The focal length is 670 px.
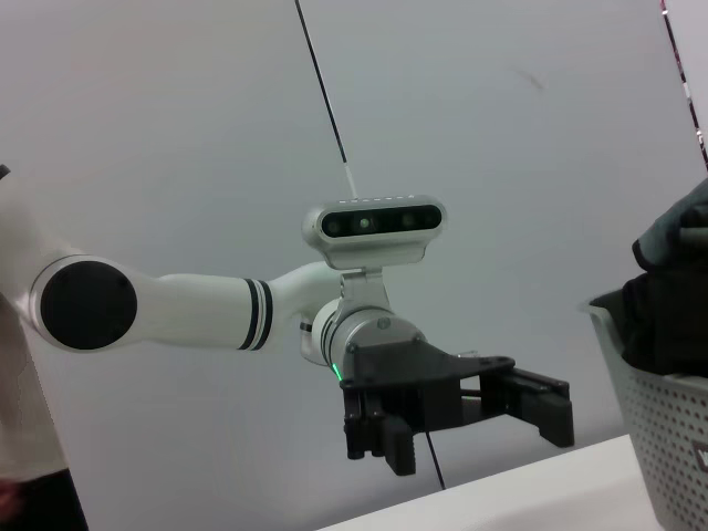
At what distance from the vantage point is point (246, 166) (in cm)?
76.3

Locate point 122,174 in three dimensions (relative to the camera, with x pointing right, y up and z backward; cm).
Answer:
(-26.8, 10.5, -75.5)

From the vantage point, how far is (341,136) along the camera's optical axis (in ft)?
2.52

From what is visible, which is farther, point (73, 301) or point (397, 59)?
point (397, 59)

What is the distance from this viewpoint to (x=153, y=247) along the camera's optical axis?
29.91 inches

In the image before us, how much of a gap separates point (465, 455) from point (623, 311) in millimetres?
356

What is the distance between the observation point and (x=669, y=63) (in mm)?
765

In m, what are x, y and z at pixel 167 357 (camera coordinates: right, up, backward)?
(-0.218, -0.102, -0.756)

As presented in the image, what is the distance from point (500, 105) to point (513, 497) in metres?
0.43

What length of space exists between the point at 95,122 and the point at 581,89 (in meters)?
0.55

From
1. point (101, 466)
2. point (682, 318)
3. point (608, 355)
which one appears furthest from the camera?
point (101, 466)

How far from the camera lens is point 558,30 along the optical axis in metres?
0.76

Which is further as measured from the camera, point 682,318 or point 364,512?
point 364,512

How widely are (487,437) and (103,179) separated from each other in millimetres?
526

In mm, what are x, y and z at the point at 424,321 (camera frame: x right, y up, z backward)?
(73, -63, -776)

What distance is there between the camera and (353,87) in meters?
0.77

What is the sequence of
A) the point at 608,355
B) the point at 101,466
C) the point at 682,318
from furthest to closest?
the point at 101,466 → the point at 608,355 → the point at 682,318

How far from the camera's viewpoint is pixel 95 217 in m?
0.76

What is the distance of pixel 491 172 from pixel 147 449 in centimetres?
50.1

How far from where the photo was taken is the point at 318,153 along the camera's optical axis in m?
0.77

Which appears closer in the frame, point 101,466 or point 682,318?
point 682,318

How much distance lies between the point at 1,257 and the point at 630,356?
1.454ft

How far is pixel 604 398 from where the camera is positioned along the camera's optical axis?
78.3 cm
